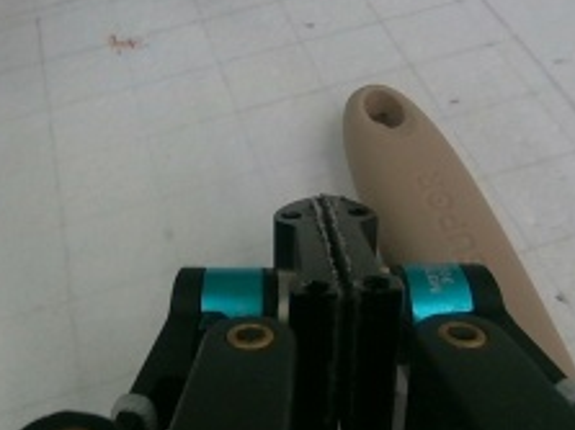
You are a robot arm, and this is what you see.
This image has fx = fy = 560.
how far is it pixel 447,294 to pixel 364,312
Answer in metres. Roughly is fine. Answer in JSON. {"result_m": 0.01}
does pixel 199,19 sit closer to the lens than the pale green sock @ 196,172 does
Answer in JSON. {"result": null}
Tell me how far into the scene pixel 364,178 sits, measured from the camera. Answer in metres. Roughly is fine. Answer in JSON. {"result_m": 0.11}
What distance separates the handle @ 431,194 from the camera in metres? Roughly is fine. Answer in JSON. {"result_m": 0.10}
